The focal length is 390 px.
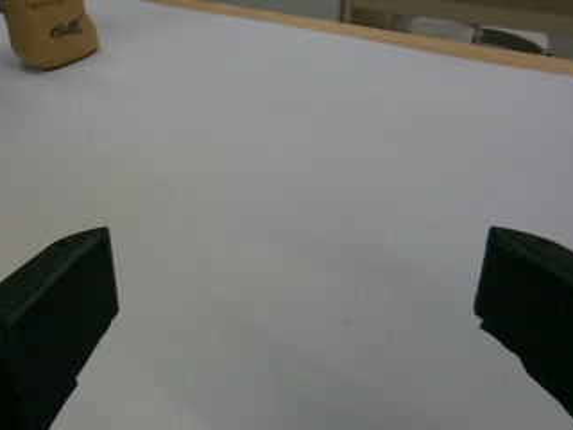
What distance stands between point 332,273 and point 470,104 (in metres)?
0.205

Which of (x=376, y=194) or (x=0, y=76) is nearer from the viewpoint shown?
(x=376, y=194)

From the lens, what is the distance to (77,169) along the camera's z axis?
0.841 feet

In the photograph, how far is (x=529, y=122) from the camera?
0.293 m

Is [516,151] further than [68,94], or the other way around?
[68,94]

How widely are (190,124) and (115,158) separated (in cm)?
6.3

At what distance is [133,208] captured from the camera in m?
0.228

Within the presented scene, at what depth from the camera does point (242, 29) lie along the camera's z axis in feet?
1.458

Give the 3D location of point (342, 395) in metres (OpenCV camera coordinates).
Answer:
(0.022, 0.070, 0.152)

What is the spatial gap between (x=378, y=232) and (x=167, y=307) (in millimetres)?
117

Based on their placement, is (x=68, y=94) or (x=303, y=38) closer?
(x=68, y=94)

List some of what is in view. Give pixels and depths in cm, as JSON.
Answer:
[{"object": "cup", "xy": [51, 33], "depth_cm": 35.5}]

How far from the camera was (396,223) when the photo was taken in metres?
0.220

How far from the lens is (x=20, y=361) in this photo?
5.9cm

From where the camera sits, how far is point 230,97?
0.325 m

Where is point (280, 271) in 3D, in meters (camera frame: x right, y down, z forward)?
(-0.003, 0.028, 0.196)

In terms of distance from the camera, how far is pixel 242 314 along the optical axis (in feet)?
0.583

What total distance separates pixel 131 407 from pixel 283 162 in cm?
16.9
